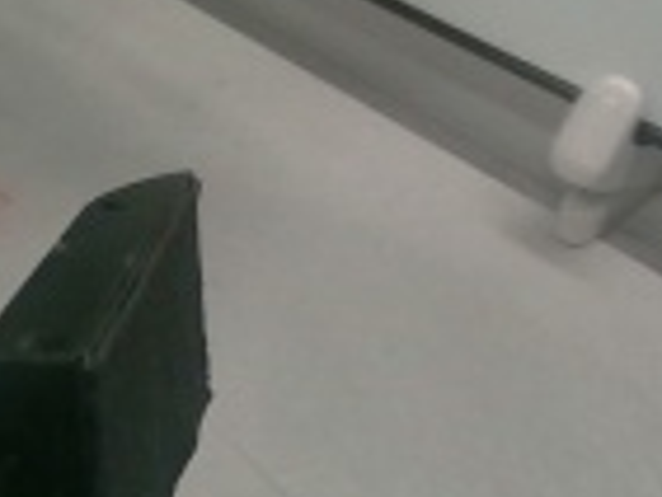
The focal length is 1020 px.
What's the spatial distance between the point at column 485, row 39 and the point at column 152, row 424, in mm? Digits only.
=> 154
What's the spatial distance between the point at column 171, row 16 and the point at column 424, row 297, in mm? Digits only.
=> 123
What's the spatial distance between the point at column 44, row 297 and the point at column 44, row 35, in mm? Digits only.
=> 216
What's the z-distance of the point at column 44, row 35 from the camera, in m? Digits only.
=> 0.278
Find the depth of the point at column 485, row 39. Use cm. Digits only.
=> 21.7
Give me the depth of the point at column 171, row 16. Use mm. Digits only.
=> 281
